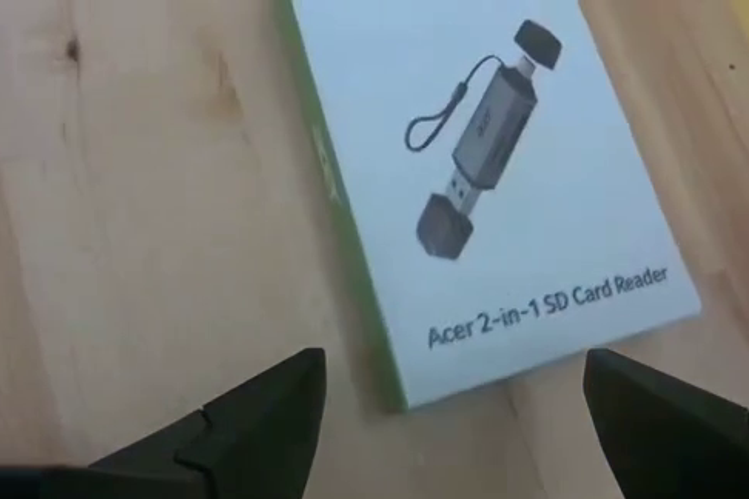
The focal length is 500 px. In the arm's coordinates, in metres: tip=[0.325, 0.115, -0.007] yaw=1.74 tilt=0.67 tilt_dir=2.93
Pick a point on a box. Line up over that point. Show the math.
Box: pixel (517, 261)
Going straight down, the gripper lands at: (458, 363)
Error right in the picture ≈ 0.013 m
Error up in the picture ≈ 0.024 m
Picture right, in the arm's axes = (cos(yaw), sin(yaw)) = (cos(1.74), sin(1.74)) = (-0.168, 0.986)
Picture up, in the arm's axes = (-sin(yaw), cos(yaw)) = (-0.986, -0.168)
Move = error right × picture right + error up × picture up = 0.013 × (-0.168, 0.986) + 0.024 × (-0.986, -0.168) = (-0.026, 0.009) m
Goal = tip + move = (0.325, 0.115) + (-0.026, 0.009) = (0.299, 0.124) m
Length of the move = √((-0.026)² + 0.009²) = 0.028 m
Lined up before the move (within 0.02 m)? 0.028 ≥ 0.02, so no
